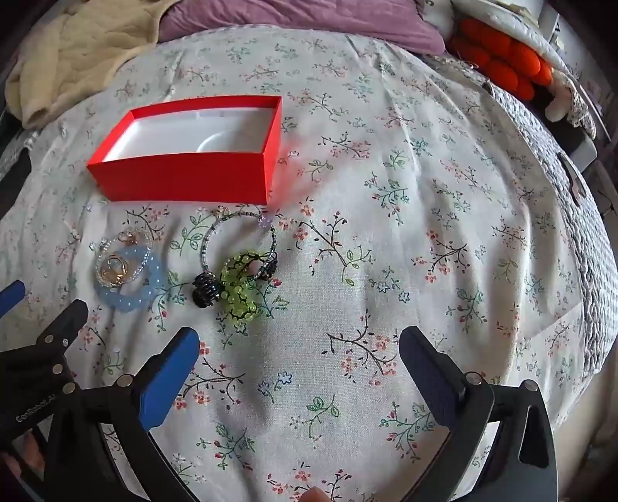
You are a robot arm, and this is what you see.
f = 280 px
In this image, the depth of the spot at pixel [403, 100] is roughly 11 inches.
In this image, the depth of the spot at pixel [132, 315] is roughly 6 inches.
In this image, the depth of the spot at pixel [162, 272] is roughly 7 inches.
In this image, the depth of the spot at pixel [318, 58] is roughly 12 inches.
